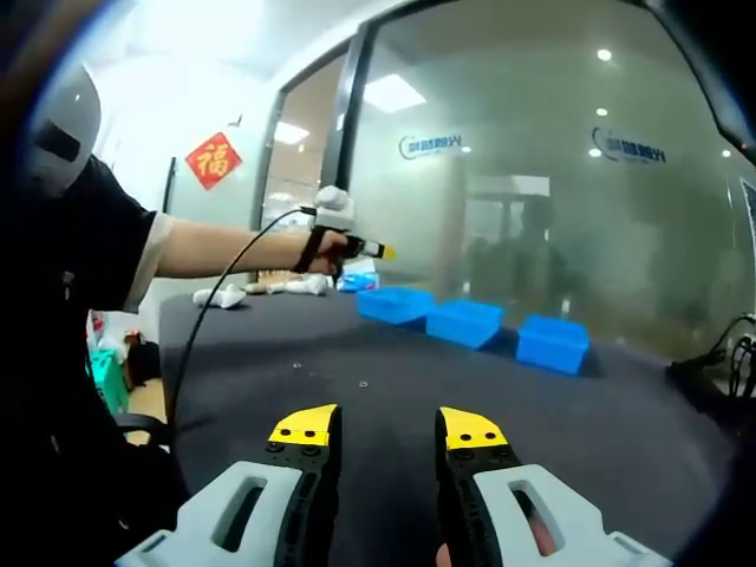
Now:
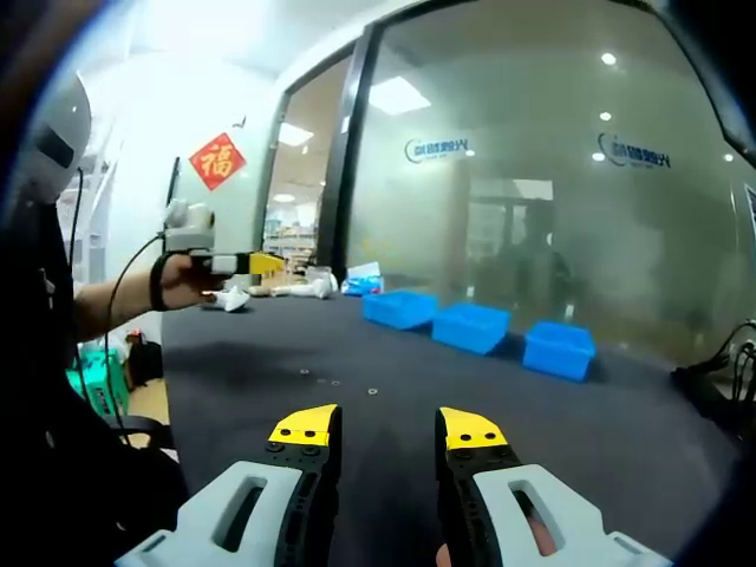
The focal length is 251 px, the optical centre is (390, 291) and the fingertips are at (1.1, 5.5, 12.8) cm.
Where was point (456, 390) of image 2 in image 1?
[451, 386]
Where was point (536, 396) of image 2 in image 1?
[529, 390]
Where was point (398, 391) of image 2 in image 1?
[391, 386]
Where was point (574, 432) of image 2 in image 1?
[568, 427]
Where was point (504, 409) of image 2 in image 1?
[500, 405]
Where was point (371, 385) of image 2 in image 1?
[364, 379]
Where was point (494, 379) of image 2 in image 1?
[488, 374]
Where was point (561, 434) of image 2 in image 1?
[554, 428]
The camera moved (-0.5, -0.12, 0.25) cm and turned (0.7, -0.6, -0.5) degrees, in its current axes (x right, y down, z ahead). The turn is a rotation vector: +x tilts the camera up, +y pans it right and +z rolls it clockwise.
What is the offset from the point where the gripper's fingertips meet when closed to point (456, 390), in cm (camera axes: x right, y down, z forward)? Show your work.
Same point in image 1: (451, 386)
Lens distortion: small
Corrected for the turn = (451, 386) rotated by (-0.7, 0.6, 0.5) degrees = (453, 390)
Shift in x = 453 - 456 = -3 px, too small to triangulate
Depth by eye ~ 27.8 cm
Right of the camera ~ 8.0 cm
Down from the camera ~ 12.0 cm
From the fingertips = (right, down, depth) - fingertips = (8.0, 12.0, 27.8) - (1.1, 5.5, 12.8) = (6.9, 6.5, 15.0) cm
Would closing now pinch that exact spot? no
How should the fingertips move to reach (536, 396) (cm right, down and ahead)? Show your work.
Same point in image 1: (529, 390)
Lens distortion: too large to triangulate
Depth by eye ~ 25.6 cm
Right of the camera ~ 18.4 cm
Down from the camera ~ 13.2 cm
From the fingertips = (right, down, depth) - fingertips = (18.4, 13.2, 25.6) - (1.1, 5.5, 12.8) = (17.3, 7.7, 12.8) cm
Would closing now pinch that exact spot? no
